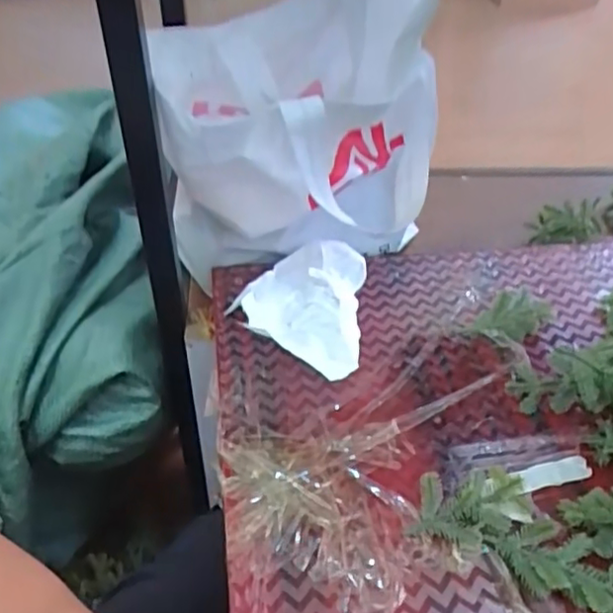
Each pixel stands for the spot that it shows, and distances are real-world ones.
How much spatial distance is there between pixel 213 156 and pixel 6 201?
401mm

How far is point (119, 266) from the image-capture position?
0.72 m

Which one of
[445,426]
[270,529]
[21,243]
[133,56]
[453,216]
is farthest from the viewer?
[453,216]

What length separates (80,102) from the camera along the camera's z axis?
1.02m

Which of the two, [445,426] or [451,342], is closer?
[445,426]

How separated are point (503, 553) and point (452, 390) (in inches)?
5.49

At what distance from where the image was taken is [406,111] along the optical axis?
1.965 ft

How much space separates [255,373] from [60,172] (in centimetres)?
36.1

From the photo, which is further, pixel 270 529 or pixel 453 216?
pixel 453 216

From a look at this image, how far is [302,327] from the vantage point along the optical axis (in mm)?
550

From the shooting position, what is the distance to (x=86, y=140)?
2.363 feet

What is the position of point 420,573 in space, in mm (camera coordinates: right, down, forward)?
(71, 167, 400)

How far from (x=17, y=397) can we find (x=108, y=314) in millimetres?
118

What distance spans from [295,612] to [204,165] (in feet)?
1.02

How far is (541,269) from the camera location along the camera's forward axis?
632 mm

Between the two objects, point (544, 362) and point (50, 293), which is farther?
point (50, 293)

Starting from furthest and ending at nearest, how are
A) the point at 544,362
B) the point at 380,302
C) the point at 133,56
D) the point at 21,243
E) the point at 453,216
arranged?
1. the point at 453,216
2. the point at 21,243
3. the point at 380,302
4. the point at 544,362
5. the point at 133,56

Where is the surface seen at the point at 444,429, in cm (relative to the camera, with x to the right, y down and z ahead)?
(10.3, 9.2, 48.1)

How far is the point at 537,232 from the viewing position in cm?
73.5

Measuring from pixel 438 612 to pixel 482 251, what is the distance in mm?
369

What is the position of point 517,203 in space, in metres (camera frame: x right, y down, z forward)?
(0.258, -0.126, 0.785)

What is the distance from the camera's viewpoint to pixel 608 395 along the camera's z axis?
0.47 meters

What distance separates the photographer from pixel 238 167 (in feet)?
1.59
